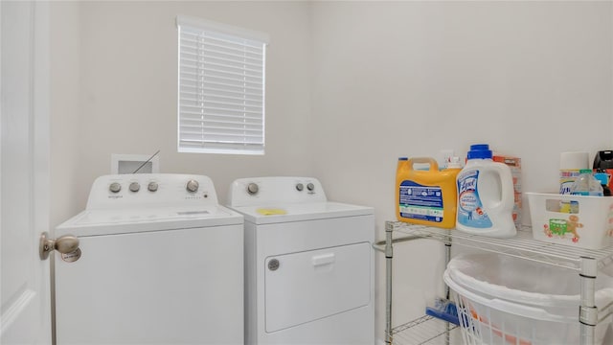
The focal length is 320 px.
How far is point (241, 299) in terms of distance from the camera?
1.29 meters

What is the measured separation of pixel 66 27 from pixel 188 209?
955mm

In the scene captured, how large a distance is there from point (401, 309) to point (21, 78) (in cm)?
171

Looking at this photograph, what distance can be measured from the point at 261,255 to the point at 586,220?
1.05 metres

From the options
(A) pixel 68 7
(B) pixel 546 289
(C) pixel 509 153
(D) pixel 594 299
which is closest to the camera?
(D) pixel 594 299

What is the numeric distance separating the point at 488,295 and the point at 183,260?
3.22 ft

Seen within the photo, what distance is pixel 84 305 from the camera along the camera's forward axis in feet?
3.41

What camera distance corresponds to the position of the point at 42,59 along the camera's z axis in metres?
0.75

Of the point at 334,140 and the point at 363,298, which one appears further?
the point at 334,140

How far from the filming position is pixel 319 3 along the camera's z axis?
90.4 inches

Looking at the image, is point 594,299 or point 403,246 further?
point 403,246

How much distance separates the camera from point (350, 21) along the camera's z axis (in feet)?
6.56

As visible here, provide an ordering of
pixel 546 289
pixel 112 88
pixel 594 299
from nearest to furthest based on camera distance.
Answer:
1. pixel 594 299
2. pixel 546 289
3. pixel 112 88

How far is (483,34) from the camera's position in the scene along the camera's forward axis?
4.29 feet

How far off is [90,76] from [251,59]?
947mm

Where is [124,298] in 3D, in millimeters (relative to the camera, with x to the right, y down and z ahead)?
(-618, 426, 1085)

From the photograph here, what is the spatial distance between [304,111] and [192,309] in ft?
5.16

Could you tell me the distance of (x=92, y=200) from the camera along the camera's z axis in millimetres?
1484

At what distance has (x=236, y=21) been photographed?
2.11 meters

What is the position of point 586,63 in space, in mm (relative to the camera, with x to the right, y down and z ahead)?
(900, -349, 1029)

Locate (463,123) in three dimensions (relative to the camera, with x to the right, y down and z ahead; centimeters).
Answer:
(67, -21, 138)

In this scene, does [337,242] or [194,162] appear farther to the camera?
[194,162]

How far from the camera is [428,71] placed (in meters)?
1.53
